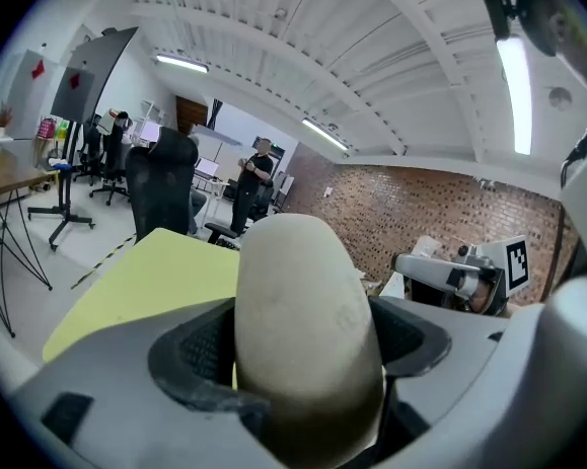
Input: Is the spot at (241, 150) less than 3m away from where the picture was taken? (yes/no)
Output: No
Input: Is the spot at (368, 250) less than 1m away from where the picture was taken? (yes/no)
Output: No
Input: Is the spot at (357, 173) less than 5m away from where the picture was taken? (yes/no)
Output: Yes
Input: Is the spot at (210, 259) less than 1m away from where the picture was taken? (yes/no)
Output: Yes
